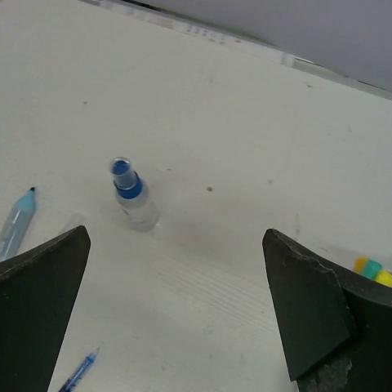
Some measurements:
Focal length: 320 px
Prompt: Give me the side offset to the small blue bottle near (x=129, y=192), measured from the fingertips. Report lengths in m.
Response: left: 0.045 m

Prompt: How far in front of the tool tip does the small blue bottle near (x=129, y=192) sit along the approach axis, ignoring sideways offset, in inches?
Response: 3.8 in

